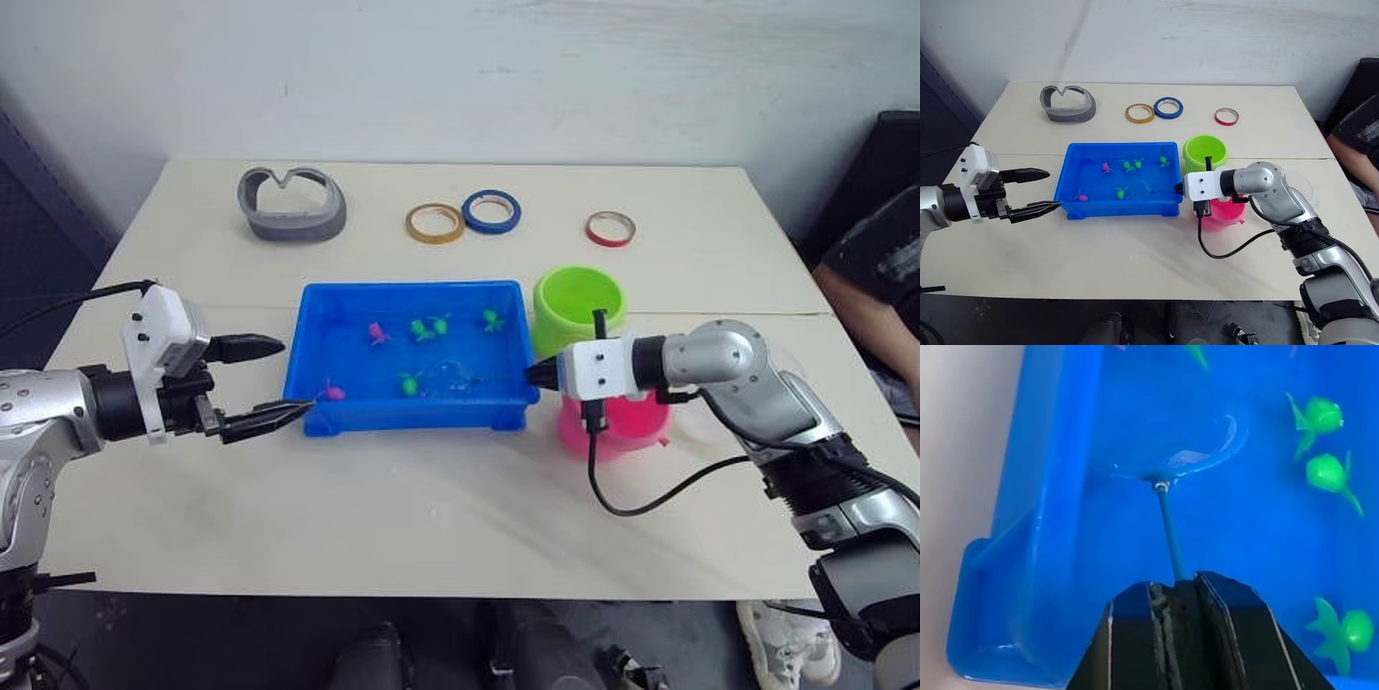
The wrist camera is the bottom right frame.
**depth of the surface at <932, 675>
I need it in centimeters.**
15.9 cm

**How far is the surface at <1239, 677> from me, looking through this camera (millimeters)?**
62 mm

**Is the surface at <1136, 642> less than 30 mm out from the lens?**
nope

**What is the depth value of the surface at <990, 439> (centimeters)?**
19.2 cm

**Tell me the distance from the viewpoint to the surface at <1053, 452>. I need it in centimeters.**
12.7 cm

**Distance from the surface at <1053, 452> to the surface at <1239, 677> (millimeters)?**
81 mm

